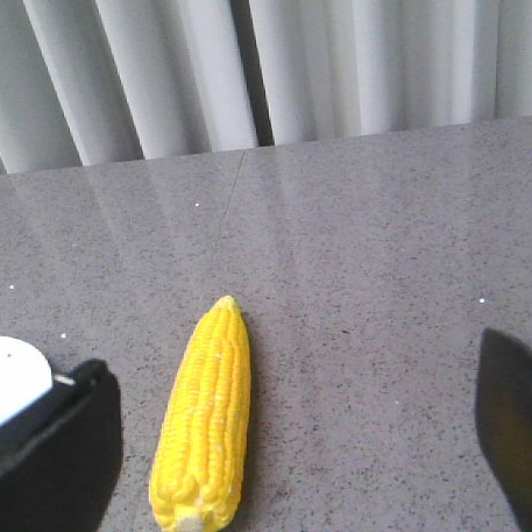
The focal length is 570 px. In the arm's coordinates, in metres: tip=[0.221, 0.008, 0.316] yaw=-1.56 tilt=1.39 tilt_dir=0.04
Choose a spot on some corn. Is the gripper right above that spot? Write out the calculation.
Corn: pixel (197, 468)
Spot straight below the gripper: below the image
Offset right in the image ≈ -0.080 m
Offset up in the image ≈ 0.106 m
Image right, in the arm's axes = (cos(yaw), sin(yaw)) = (cos(-1.56), sin(-1.56)) = (0.011, -1.000)
Image up, in the arm's axes = (-sin(yaw), cos(yaw)) = (1.000, 0.011)
Move = offset right * image right + offset up * image up = -0.080 * (0.011, -1.000) + 0.106 * (1.000, 0.011) = (0.105, 0.081) m
Goal = tip + move = (0.221, 0.008) + (0.105, 0.081) = (0.326, 0.089) m
Length of the move = sqrt(0.105^2 + 0.081^2) = 0.133 m
Lined up (within 0.02 m)? 0.133 >= 0.02, so no
